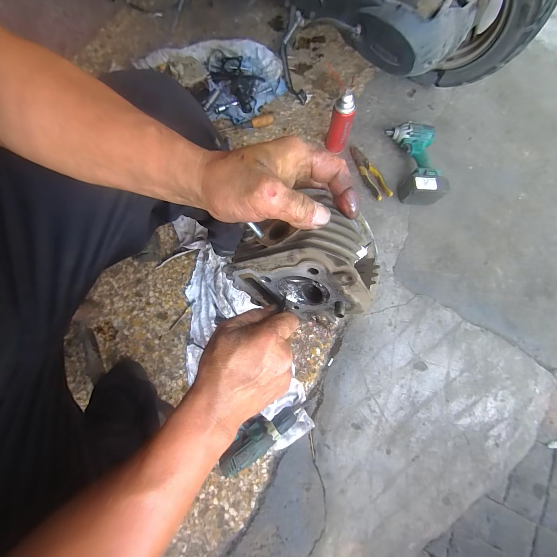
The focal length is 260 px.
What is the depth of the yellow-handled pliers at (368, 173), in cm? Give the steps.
Edges: (355, 146), (388, 197)
Physical size across the line of sight ≈ 17.9 cm
Size in the image = √((388 − 355)² + (197 − 146)²) = 61 px
Depth = focal length × physical size ÷ size in the image = 260 × 17.9 ÷ 61 = 76.3 cm
